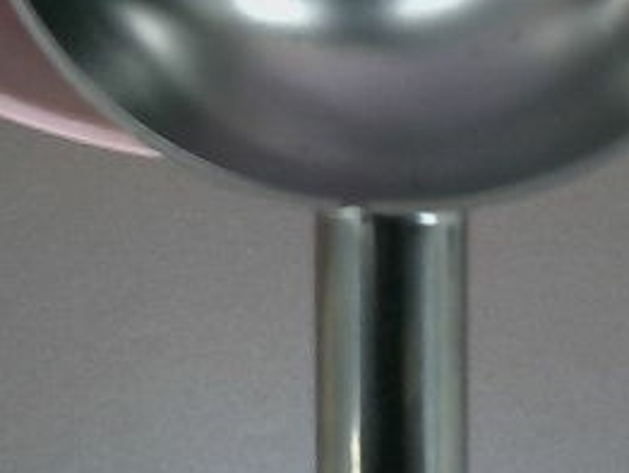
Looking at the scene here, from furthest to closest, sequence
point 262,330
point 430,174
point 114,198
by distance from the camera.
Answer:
point 262,330, point 114,198, point 430,174

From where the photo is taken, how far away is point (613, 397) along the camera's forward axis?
298mm

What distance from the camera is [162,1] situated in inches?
4.56

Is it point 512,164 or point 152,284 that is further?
point 152,284

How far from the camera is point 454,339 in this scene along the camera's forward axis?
0.354 feet

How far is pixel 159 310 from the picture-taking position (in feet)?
0.86

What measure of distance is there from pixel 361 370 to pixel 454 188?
21mm

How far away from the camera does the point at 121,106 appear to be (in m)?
0.12

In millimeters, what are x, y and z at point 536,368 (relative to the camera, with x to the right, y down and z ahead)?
(57, 33, 289)

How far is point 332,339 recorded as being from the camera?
109 mm

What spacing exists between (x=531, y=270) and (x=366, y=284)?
0.18m

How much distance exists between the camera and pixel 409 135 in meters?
0.11

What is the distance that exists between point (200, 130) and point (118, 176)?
0.13 m

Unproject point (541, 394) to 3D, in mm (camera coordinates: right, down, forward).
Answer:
(59, 41, 294)

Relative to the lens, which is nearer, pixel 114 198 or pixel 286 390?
pixel 114 198

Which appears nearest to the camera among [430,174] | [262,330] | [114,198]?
[430,174]

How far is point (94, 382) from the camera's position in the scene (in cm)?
26.9

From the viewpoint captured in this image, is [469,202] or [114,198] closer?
[469,202]

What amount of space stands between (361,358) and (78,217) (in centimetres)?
15.3

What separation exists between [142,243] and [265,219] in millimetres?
28

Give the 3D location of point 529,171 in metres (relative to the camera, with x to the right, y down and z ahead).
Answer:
(0.022, -0.007, 0.114)

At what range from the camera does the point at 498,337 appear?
283 millimetres

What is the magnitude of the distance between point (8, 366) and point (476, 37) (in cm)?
18.1
